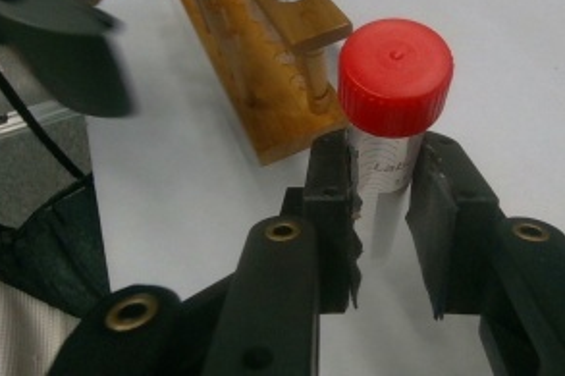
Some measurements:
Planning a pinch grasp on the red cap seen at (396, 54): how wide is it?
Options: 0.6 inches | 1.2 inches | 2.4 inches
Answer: 0.6 inches
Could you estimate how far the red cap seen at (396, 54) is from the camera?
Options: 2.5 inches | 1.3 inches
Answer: 2.5 inches
